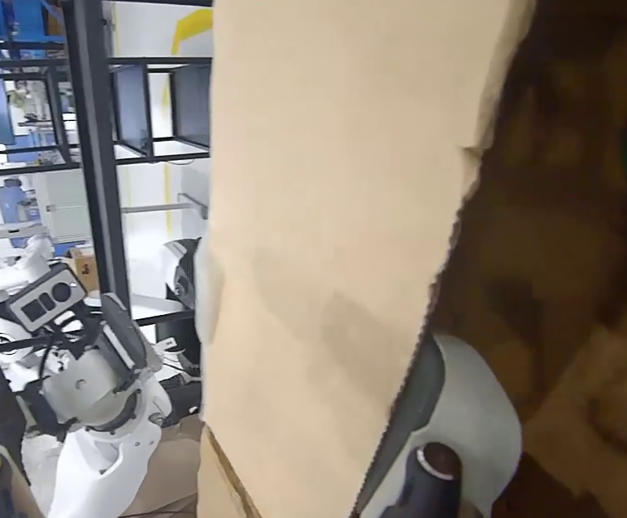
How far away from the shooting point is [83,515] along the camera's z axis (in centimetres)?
38.1

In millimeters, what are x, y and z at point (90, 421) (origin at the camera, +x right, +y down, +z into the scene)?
(-180, 134, 283)

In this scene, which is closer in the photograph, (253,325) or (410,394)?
(410,394)

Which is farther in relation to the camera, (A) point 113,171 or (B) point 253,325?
(A) point 113,171

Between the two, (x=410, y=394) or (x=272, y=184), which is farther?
(x=272, y=184)

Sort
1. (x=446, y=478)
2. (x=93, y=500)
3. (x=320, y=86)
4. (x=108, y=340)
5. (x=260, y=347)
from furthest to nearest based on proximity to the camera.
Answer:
(x=93, y=500) → (x=108, y=340) → (x=260, y=347) → (x=320, y=86) → (x=446, y=478)

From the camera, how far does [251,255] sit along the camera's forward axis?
0.498 ft

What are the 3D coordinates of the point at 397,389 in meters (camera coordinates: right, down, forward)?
(0.021, 0.034, 0.105)

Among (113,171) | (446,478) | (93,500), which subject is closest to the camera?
(446,478)

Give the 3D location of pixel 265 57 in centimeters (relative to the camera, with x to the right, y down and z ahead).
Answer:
(-1.5, -5.9, 12.6)

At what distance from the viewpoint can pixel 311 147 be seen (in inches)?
4.57

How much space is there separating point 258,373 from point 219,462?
0.300 feet

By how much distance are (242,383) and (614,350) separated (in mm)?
170

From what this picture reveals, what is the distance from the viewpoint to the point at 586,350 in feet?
0.693

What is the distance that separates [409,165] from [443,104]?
0.013 meters

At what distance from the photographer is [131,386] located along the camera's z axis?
29.4 centimetres

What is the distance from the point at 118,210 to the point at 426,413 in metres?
0.572

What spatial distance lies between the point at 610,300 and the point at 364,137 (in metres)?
0.164

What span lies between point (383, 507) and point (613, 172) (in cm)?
18.5

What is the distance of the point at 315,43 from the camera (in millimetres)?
108

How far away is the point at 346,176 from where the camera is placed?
0.108m

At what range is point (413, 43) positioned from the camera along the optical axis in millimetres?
86

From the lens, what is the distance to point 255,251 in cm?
14.8
